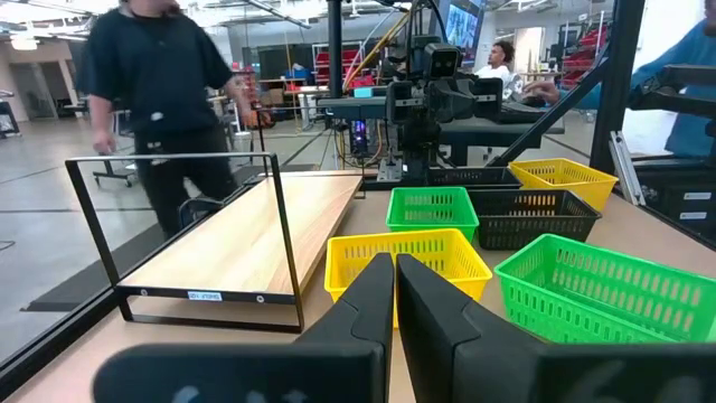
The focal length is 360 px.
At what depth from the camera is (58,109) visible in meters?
3.838

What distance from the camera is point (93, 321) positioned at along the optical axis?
41.7 centimetres

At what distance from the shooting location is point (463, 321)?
65 mm

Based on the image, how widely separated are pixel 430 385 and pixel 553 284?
460 mm

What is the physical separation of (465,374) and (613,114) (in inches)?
34.85

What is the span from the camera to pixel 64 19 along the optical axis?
3.569 m

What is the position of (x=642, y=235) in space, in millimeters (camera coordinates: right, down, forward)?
(452, 49, 575)

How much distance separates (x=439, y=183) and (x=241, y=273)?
466mm

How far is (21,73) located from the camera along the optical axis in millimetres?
3663

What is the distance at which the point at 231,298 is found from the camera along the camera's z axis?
0.385 meters

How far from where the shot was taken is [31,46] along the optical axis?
3622 millimetres

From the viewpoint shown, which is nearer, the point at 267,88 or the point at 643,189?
the point at 643,189

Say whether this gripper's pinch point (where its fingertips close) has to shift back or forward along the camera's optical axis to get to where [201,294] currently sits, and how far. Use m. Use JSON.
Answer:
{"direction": "forward", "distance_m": 0.280}

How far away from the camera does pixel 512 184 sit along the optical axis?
0.704m

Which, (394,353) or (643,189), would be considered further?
(643,189)

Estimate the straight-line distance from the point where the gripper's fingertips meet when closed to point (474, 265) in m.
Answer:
0.314

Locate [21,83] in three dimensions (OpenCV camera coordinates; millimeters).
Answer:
(-3486, -1249, 3687)

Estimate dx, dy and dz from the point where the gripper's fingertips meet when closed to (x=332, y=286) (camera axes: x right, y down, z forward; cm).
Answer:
(-4.2, 7.2, 30.0)

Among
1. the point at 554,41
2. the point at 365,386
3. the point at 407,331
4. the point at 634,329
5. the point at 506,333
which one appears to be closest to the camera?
the point at 365,386

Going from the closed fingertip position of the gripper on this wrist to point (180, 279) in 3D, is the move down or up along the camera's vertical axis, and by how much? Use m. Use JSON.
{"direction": "down", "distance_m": 0.066}

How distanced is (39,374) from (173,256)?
0.544 feet

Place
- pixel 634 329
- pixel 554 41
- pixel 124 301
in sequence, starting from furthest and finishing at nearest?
pixel 554 41, pixel 124 301, pixel 634 329

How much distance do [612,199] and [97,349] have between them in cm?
86.9

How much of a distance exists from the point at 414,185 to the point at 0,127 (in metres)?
4.709

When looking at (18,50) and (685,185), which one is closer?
(685,185)

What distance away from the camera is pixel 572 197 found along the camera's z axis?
1.841 feet

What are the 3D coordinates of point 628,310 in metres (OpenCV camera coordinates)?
(0.295, 0.117, 0.396)
